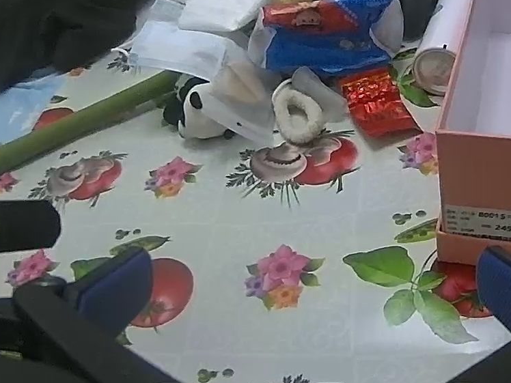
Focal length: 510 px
Q1. Determine the physical width of the red packet at (377, 110). A rough figure will do. Answer in a sentence.
A1. It measures about 6 cm.

Q2. Between the red packet at (377, 110) and the small panda plush at (184, 110), what's the distance? A rough figure will do. Tell me briefly.
A2. Roughly 21 cm in a straight line.

